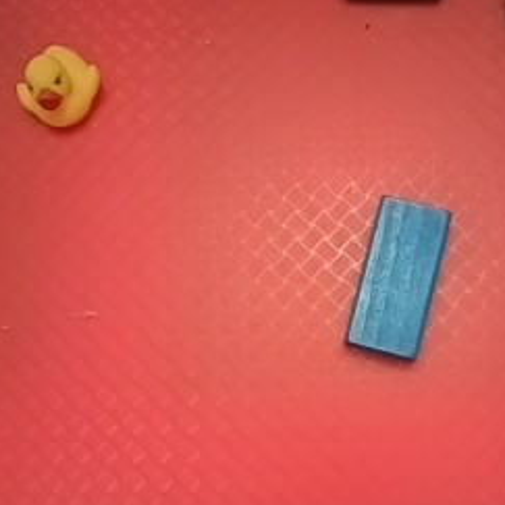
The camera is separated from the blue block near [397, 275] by 28 cm.
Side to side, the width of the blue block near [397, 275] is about 3 cm.
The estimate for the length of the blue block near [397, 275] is 6 cm.
